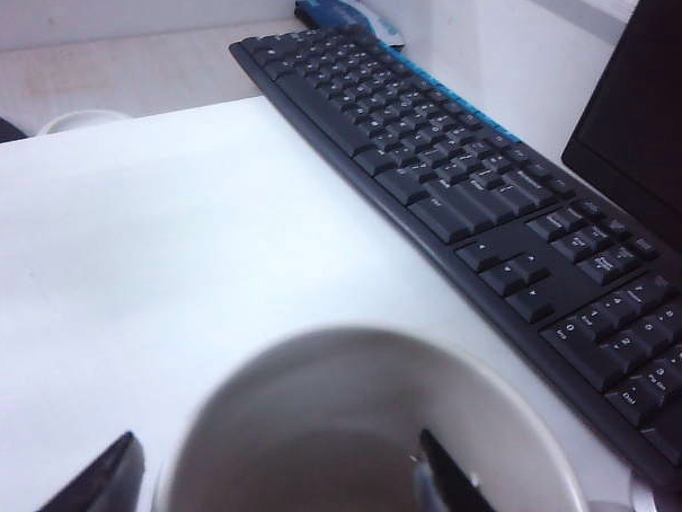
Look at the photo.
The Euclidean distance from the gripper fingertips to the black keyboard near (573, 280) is 9.1 in.
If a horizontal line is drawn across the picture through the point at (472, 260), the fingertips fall below it.
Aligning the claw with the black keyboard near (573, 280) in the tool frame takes 5.4 in right and 3.2 in down.
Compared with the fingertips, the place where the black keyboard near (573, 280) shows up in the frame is higher.
